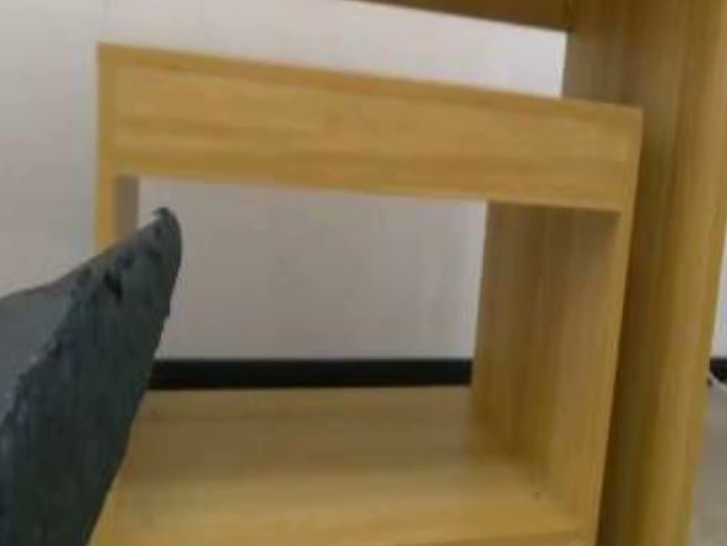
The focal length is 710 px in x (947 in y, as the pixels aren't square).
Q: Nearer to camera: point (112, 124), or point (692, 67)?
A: Point (112, 124)
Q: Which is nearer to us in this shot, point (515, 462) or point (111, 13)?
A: Point (515, 462)
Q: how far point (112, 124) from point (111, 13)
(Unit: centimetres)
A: About 62.6cm
